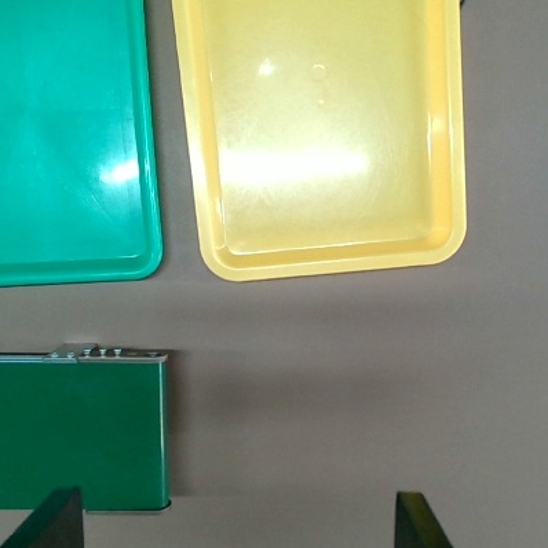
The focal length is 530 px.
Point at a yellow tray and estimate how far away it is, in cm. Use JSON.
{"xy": [322, 81], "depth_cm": 52.6}
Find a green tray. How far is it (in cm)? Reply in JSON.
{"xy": [14, 77], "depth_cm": 52.0}
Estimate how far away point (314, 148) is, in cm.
53.6
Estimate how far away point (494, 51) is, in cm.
52.5
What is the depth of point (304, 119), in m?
0.531
